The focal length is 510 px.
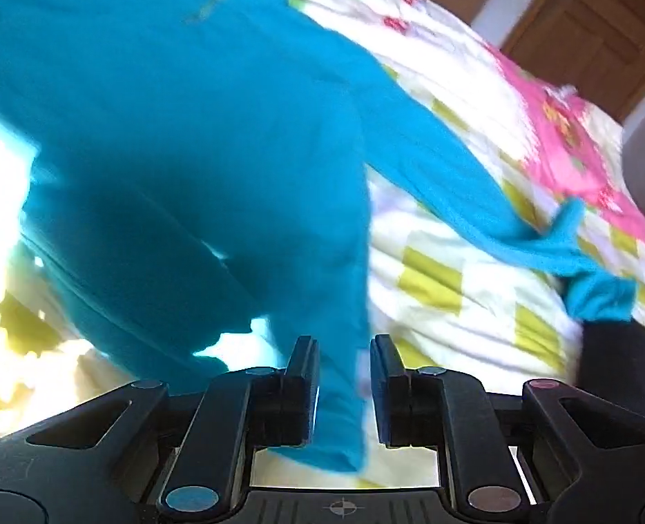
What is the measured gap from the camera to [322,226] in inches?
13.20

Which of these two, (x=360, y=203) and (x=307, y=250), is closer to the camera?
(x=307, y=250)

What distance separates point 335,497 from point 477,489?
1.8cm

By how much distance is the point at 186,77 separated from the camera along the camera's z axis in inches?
15.88

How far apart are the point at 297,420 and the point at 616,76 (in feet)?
10.48

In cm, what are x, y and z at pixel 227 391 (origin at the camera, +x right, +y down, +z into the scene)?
(-1.7, 2.3, 8.7)

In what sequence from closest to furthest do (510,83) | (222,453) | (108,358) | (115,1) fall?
(222,453) → (108,358) → (115,1) → (510,83)

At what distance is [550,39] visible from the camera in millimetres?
2526

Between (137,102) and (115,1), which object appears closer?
(137,102)

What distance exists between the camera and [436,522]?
54mm

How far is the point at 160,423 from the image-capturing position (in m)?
0.08

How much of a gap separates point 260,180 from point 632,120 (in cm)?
312.2

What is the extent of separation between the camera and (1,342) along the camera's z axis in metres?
0.20

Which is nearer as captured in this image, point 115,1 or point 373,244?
point 373,244

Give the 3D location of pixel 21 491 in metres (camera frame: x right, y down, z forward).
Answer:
(-0.039, 0.030, 0.054)

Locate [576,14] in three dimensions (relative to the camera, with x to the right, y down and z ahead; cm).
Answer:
(142.8, -137.6, 239.2)

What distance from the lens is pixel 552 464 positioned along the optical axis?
6.8 cm

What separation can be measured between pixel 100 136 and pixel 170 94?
89 mm

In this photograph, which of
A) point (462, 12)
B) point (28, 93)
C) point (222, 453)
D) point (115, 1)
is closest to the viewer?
point (222, 453)

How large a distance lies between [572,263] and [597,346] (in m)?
0.07

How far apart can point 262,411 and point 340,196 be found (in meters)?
0.29

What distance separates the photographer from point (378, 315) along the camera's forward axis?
318 millimetres

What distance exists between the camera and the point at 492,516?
0.179 ft
